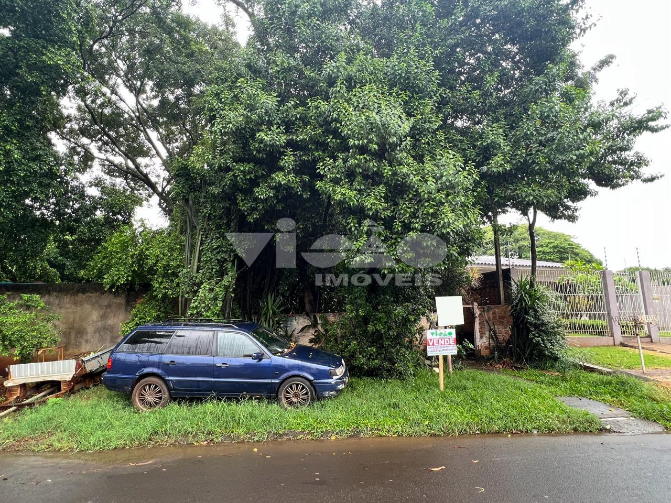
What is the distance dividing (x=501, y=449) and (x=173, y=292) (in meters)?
7.38

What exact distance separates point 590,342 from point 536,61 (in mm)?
8348

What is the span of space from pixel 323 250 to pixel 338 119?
3.09m

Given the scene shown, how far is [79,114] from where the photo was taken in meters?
11.7

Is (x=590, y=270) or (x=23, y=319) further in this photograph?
(x=590, y=270)

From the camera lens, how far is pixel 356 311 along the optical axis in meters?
7.01

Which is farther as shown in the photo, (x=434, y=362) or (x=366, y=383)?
(x=434, y=362)

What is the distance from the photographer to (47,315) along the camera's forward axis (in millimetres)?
7609

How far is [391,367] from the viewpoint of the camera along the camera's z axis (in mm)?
7004

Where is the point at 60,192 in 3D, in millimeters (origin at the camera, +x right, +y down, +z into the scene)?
(-6877, -1485, 8648)

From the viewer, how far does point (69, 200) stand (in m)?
9.30

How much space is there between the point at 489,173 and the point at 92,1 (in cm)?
1069

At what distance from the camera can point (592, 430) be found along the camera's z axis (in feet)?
15.5

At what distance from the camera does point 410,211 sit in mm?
5805

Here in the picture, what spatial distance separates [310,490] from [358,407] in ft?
6.85

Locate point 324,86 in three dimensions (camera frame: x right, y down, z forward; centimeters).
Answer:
(-22, -315, 662)

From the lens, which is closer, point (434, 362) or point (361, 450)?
point (361, 450)

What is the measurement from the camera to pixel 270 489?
3.35 metres

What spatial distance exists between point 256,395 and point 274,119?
4.92 m

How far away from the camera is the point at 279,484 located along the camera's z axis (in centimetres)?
345

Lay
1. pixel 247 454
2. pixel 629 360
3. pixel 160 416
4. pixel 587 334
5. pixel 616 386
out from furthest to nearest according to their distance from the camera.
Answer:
pixel 587 334, pixel 629 360, pixel 616 386, pixel 160 416, pixel 247 454

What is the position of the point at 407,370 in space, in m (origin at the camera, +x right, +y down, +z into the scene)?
(1.46, 2.42, 7.03)

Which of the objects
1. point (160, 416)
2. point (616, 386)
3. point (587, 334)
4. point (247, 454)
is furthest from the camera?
point (587, 334)
